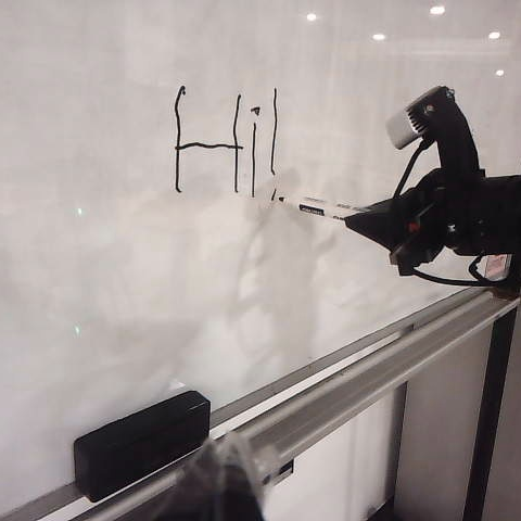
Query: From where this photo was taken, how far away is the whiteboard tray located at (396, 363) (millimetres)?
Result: Close to 724 mm.
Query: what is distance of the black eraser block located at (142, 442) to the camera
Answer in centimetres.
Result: Roughly 42.6 cm from the viewpoint.
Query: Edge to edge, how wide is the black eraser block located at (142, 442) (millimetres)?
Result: My estimate is 56 mm.
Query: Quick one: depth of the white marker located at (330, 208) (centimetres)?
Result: The camera is 47.9 cm from the white marker located at (330, 208).
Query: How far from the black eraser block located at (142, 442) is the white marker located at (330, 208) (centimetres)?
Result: About 27.2 cm.
